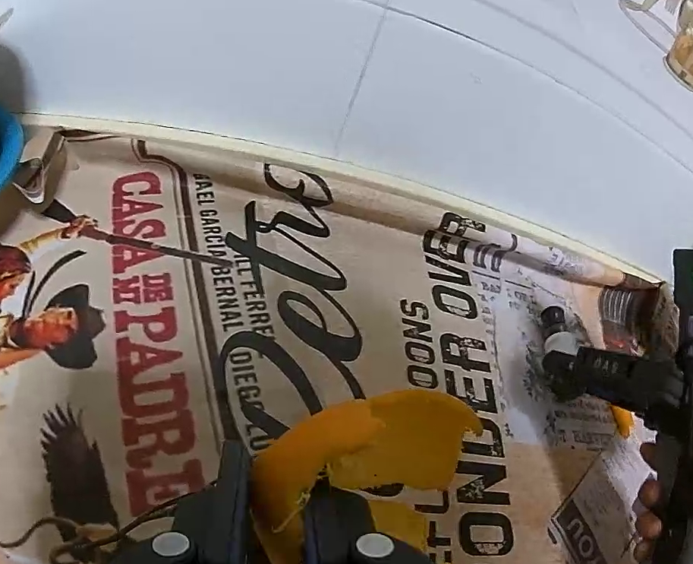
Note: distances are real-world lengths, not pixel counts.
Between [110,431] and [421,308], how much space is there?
0.725ft

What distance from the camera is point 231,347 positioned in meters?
0.26

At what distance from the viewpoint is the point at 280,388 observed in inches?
9.85

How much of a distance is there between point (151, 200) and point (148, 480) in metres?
0.20

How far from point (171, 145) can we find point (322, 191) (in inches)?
4.44

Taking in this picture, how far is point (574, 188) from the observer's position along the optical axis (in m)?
0.37

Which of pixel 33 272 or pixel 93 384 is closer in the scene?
pixel 93 384

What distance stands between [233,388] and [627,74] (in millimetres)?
359

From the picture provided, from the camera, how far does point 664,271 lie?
17.40 inches

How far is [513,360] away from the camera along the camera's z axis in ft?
1.09

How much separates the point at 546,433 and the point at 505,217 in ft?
0.59

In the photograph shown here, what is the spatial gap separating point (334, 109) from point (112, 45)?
15.9cm

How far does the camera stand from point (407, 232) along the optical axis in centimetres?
37.5

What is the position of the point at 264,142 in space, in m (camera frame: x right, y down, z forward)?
(-0.057, -0.103, 0.328)

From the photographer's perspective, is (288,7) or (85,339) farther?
(288,7)

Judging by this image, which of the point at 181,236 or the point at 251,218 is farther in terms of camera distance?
the point at 251,218

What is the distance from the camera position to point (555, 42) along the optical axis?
0.27 meters

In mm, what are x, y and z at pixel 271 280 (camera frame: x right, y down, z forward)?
(-48, -1, 299)

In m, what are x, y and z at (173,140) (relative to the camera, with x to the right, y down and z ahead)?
(-0.119, -0.104, 0.306)

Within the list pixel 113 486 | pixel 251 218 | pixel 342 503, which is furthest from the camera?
pixel 251 218

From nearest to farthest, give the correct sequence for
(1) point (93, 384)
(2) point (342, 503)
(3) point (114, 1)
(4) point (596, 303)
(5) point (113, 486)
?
(2) point (342, 503) → (5) point (113, 486) → (1) point (93, 384) → (3) point (114, 1) → (4) point (596, 303)

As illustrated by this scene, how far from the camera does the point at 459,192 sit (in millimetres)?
370

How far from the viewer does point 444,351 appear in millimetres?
312
